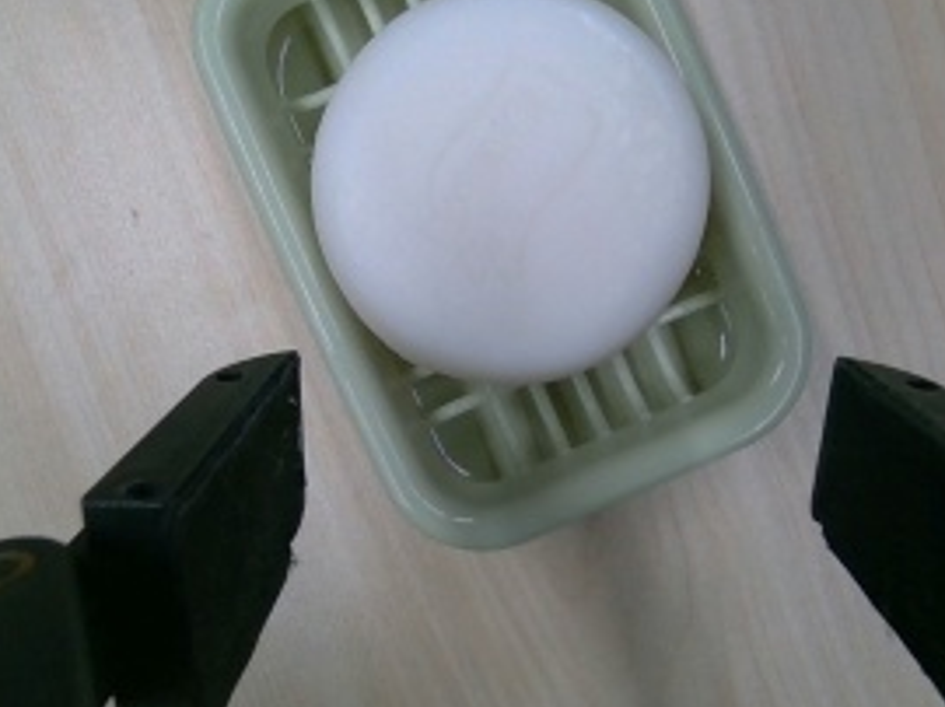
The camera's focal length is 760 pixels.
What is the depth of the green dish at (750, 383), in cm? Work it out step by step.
True size ~ 8.5 cm
Opposite edges: (293, 280), (719, 94)
Apparent size = sqrt((719 - 293)**2 + (280 - 94)**2) = 465 px
Distance = focal length * true size / apparent size = 760 * 8.5 / 465 = 13.9 cm
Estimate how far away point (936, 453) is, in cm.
7.5
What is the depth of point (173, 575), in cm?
6.4
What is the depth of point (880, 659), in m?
0.177
